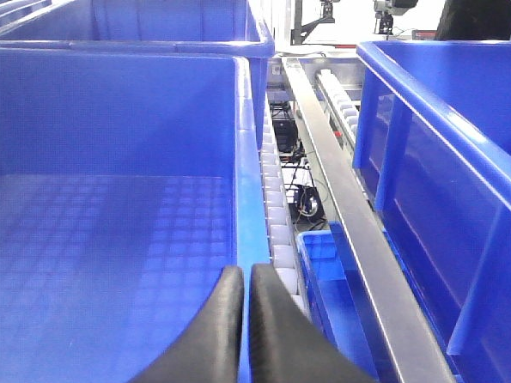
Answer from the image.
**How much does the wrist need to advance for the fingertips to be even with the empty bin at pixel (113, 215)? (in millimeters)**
333

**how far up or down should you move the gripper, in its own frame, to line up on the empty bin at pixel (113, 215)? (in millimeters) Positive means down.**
134

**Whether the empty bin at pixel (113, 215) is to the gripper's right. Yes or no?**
No

